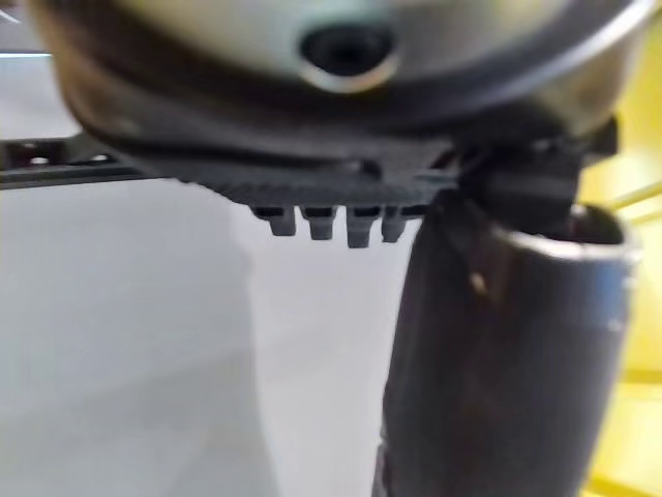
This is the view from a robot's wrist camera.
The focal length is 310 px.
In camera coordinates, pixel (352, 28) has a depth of 0.043 meters.
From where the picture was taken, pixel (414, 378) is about 0.061 meters away.
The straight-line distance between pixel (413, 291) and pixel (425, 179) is 0.022 meters.
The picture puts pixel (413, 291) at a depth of 0.062 meters.
